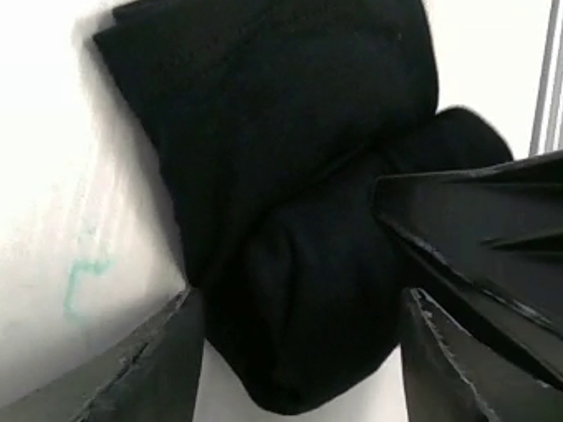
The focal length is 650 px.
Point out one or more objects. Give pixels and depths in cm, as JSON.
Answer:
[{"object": "underwear", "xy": [279, 143], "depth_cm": 14.4}]

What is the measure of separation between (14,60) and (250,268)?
62mm

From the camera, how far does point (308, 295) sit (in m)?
0.142

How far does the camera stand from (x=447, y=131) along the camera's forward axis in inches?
6.66

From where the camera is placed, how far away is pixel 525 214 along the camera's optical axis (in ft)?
0.466

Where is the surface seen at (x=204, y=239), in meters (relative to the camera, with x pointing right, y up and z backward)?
(-0.017, -0.006, -0.144)

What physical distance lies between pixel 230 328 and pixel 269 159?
0.132 feet

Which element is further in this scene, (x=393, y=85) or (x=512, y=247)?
(x=393, y=85)

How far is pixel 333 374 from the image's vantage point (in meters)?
0.152

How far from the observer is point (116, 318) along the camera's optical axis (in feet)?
0.473

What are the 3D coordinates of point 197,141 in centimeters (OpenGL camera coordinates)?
(-1.7, 1.5, -13.8)

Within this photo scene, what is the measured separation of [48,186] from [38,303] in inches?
0.91

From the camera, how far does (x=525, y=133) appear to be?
30.4cm

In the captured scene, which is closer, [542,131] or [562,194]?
[562,194]

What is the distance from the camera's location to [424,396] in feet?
0.355

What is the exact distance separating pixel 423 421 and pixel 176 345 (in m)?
0.046

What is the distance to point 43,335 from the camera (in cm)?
13.2

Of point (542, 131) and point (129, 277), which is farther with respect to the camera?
point (542, 131)
